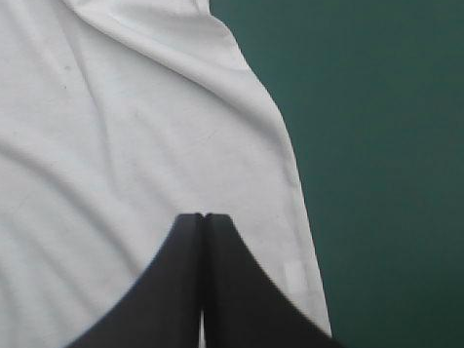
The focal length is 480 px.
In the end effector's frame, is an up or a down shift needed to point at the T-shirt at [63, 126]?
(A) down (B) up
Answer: A
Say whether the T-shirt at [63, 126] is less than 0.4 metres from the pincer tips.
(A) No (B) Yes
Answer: B
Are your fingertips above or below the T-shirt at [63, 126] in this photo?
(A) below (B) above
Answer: A
